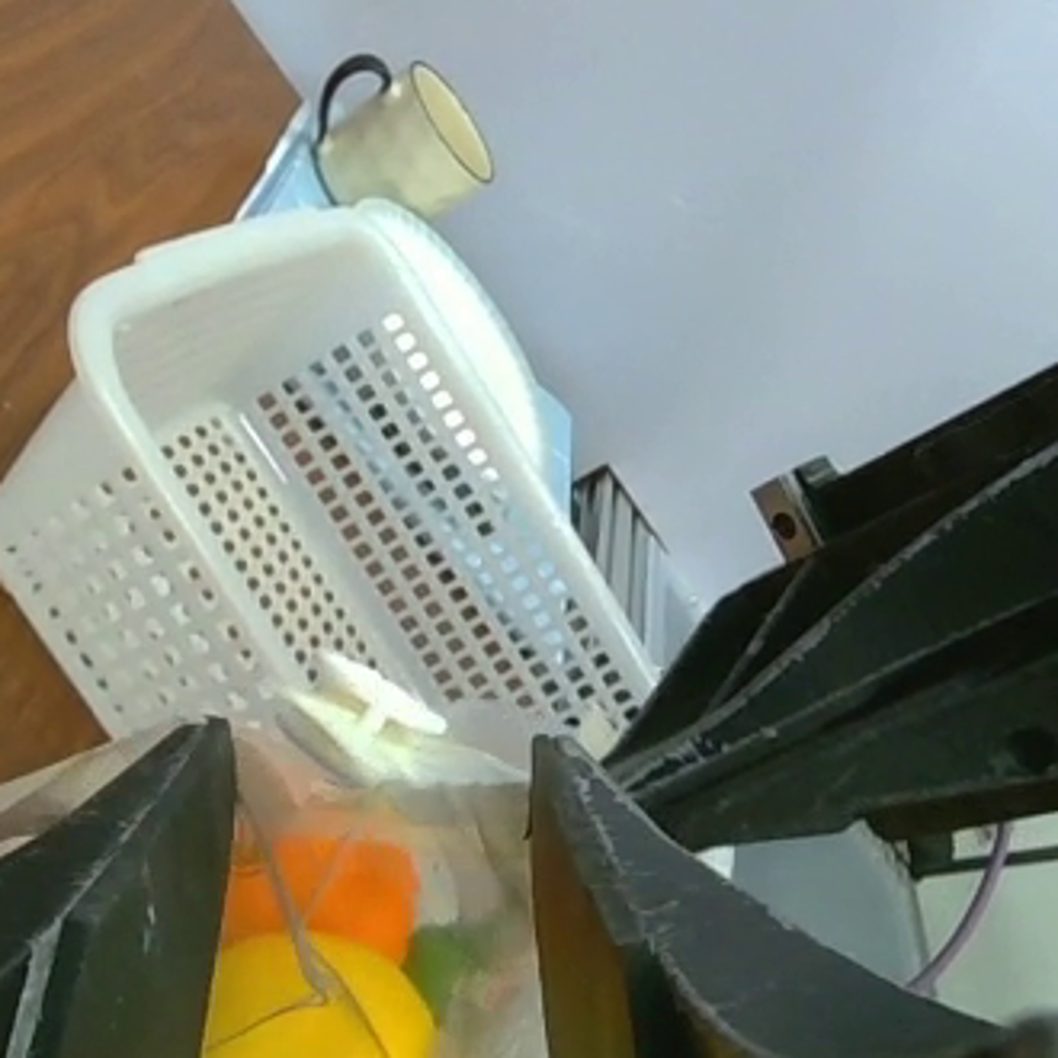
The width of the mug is 109 millimetres.
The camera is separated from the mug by 777 millimetres.
